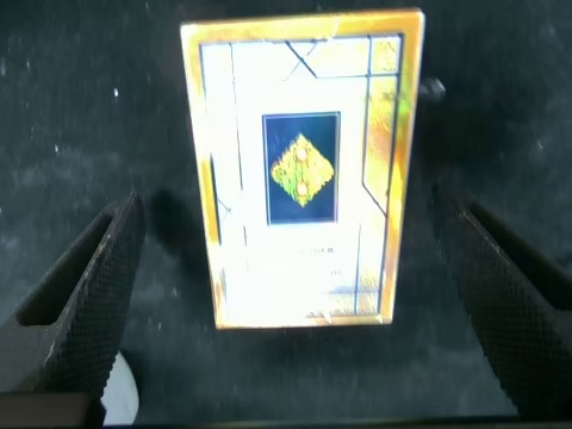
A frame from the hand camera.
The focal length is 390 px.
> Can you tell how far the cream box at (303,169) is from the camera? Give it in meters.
That's 0.112 m.
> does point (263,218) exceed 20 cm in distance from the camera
No
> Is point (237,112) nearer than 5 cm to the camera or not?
No
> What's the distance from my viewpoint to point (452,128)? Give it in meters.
About 0.128 m.
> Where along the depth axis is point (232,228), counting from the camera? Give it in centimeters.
That's 11.7 cm.
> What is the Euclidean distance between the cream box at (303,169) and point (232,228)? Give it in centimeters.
The distance is about 2.8 cm.
